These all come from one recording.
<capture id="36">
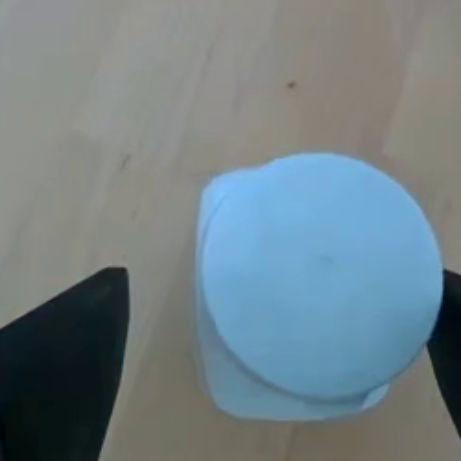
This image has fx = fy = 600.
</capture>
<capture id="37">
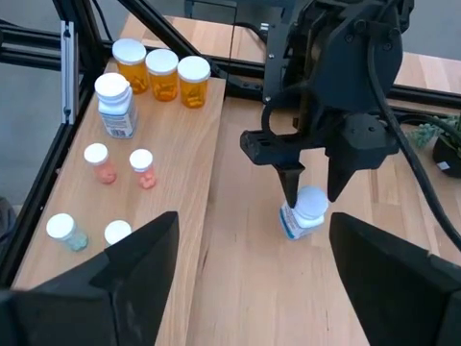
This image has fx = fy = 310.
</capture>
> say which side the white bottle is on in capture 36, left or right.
right
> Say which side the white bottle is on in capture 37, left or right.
left
